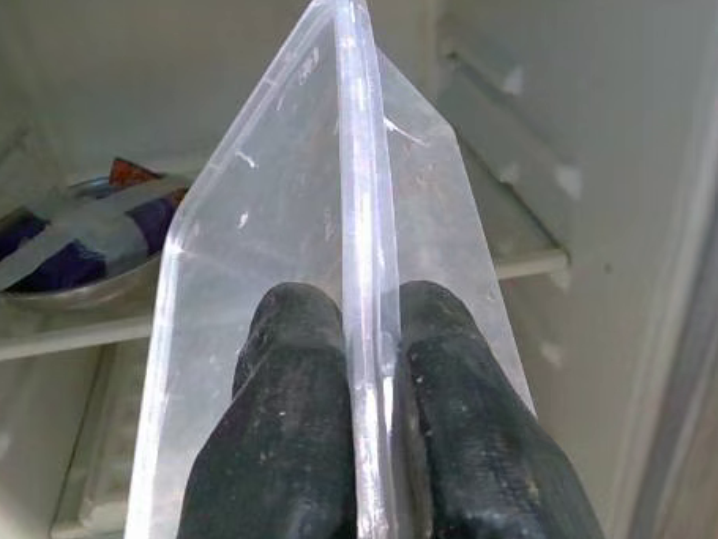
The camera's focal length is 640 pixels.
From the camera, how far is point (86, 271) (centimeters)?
37.6 cm.

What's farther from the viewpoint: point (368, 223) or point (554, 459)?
Point (368, 223).

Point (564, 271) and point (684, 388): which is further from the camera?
Point (564, 271).

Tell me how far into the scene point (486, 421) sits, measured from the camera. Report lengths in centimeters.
6.3 cm.

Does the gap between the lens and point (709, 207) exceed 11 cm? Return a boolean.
True

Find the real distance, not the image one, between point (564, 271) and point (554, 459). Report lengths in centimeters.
35.0 cm.

